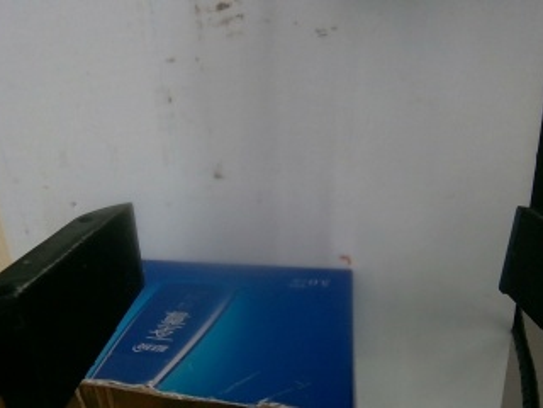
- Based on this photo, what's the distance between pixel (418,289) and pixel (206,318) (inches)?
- Looks like 7.3 inches.
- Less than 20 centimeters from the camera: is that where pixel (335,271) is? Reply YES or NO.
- NO.
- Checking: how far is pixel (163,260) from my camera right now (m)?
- The depth is 0.365 meters.
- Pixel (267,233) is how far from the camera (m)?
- Roughly 0.335 meters.
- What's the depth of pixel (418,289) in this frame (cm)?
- Estimated at 32.2 centimeters.
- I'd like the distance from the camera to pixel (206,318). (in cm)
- 26.1 centimeters or so.
